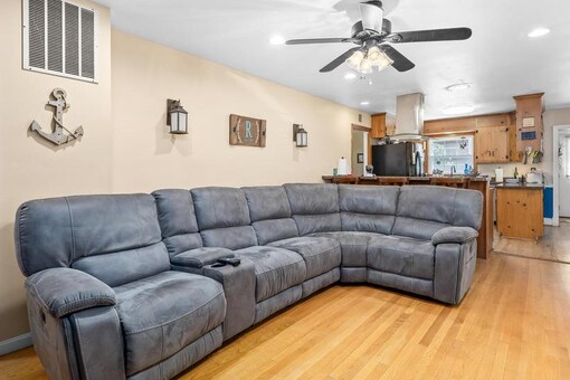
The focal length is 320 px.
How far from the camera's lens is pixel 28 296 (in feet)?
6.24

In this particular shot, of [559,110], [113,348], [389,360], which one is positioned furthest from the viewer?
[559,110]

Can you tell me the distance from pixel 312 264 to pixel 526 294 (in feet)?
7.18

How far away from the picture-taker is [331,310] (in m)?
2.96

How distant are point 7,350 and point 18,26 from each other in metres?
2.20

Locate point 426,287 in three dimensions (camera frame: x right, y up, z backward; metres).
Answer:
(1.33, -0.92, -3.14)

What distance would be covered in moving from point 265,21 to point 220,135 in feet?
5.04

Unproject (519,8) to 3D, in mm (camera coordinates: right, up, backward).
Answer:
(1883, 1467, -2556)

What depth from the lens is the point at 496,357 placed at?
88.0 inches

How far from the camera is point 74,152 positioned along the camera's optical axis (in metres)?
2.42

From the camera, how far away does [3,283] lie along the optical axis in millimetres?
2145

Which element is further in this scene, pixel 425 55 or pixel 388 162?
pixel 388 162

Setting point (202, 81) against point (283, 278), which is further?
point (202, 81)

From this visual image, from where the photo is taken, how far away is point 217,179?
3.90 m

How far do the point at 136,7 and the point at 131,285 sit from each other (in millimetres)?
2163

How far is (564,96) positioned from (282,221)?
19.0 ft

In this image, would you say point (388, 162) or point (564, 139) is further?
point (564, 139)

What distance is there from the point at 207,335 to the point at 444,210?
2.86 metres

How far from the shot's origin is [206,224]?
2.97m

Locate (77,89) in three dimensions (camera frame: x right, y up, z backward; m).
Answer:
(-1.61, 0.78, -2.41)

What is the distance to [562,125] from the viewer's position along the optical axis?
277 inches

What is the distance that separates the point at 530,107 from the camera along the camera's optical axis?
5.47 metres

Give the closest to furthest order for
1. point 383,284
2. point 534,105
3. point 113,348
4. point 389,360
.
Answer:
point 113,348
point 389,360
point 383,284
point 534,105
